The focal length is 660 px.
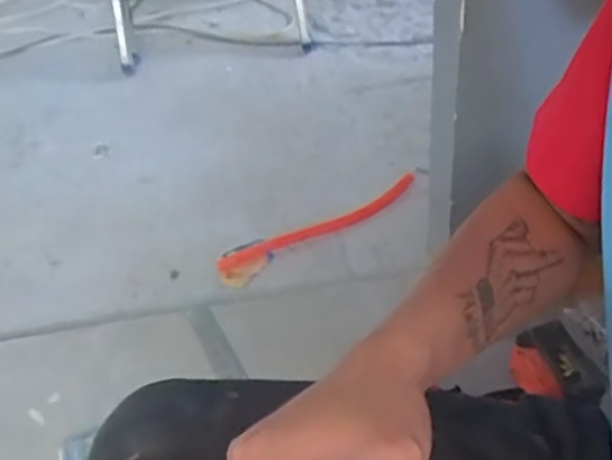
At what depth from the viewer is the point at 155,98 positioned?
1.475 metres

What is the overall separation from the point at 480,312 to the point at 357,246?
715 millimetres

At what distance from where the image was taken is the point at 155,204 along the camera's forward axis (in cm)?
120.1

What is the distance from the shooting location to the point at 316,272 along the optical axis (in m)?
1.070

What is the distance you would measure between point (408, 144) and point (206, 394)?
88.3 centimetres

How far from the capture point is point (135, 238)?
1.132 m

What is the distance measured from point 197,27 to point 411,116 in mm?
740

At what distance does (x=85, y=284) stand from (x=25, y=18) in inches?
44.19

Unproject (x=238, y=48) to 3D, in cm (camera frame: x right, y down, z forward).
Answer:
(-16.6, -44.8, 162.7)

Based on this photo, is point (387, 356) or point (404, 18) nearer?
point (387, 356)

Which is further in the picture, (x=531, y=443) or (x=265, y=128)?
(x=265, y=128)

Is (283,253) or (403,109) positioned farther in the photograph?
(403,109)

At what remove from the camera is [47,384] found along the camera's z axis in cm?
90.9

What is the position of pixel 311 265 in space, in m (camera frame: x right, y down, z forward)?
(0.009, 0.058, 1.084)

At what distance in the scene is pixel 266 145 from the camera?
133.4 cm

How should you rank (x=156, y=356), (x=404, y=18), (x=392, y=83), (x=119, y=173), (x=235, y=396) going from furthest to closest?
1. (x=404, y=18)
2. (x=392, y=83)
3. (x=119, y=173)
4. (x=156, y=356)
5. (x=235, y=396)

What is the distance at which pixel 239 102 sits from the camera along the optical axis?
1469mm

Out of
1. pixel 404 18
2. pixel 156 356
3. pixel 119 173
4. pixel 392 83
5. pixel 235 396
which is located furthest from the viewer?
pixel 404 18

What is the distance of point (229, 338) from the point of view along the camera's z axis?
3.165 ft

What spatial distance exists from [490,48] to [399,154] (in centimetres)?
61.4

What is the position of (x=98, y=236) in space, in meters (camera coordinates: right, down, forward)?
(-0.363, 0.011, 1.153)

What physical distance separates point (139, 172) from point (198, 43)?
55.6cm

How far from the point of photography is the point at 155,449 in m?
0.413
